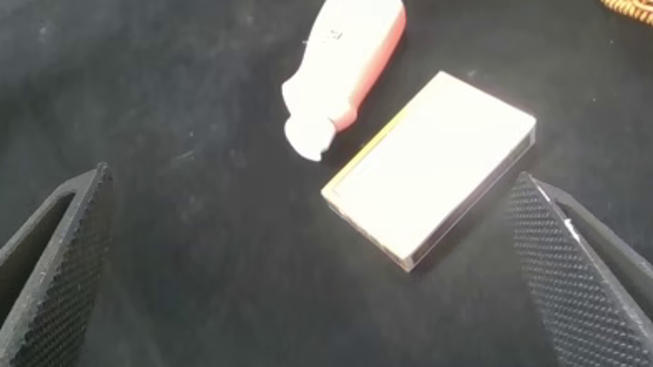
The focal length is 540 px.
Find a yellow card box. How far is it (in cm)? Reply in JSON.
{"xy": [457, 137], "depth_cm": 27.4}
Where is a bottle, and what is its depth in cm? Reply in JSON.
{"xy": [358, 29], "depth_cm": 32.1}
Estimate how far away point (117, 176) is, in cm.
38.4
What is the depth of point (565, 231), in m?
0.105
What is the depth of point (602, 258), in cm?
10.0
